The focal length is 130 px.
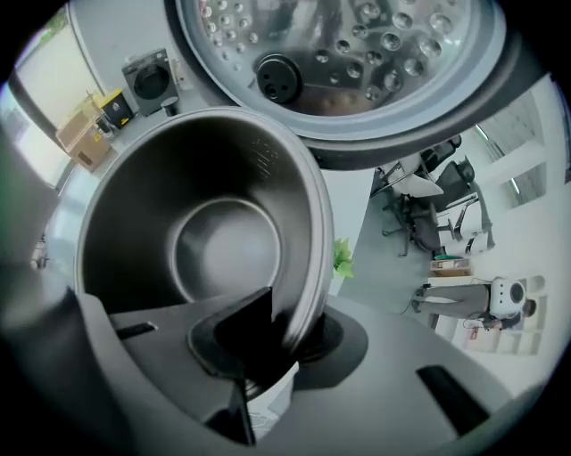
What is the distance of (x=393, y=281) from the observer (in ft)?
4.189

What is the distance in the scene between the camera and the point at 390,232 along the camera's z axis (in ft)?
4.491

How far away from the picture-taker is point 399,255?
1.365 meters

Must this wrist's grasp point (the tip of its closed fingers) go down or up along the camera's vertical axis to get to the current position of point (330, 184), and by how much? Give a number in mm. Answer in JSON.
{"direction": "up", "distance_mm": 179}

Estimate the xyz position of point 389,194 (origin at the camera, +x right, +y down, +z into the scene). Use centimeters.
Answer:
(144.6, -40.2, 156.4)

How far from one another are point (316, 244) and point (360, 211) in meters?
0.402

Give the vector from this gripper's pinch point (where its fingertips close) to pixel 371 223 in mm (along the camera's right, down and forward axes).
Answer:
(998, -59, 1274)

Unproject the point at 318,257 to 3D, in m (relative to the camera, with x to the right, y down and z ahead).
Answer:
(0.024, 0.025, 0.096)

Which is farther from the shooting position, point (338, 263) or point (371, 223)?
point (371, 223)

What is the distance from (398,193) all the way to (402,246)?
30.70 inches

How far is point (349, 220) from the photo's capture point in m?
0.396

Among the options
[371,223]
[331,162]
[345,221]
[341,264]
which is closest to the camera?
[331,162]

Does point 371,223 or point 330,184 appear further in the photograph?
point 371,223

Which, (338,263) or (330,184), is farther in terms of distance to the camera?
(330,184)

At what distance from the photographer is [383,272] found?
1.276 metres

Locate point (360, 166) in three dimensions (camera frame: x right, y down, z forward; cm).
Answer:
(7.1, -5.3, 11.1)

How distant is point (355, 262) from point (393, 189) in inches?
50.66

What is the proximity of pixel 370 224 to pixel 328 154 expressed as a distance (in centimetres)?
156.7

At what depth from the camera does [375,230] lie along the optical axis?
1368mm

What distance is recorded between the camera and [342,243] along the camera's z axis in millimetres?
271

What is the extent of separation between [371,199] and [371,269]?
81.8 centimetres

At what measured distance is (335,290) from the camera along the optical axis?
33.0 cm

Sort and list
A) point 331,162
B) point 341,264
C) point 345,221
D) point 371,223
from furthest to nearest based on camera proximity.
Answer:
point 371,223 → point 345,221 → point 341,264 → point 331,162

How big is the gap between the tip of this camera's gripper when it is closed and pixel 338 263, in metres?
0.208

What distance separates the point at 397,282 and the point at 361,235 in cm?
82.6

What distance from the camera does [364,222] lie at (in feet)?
4.467
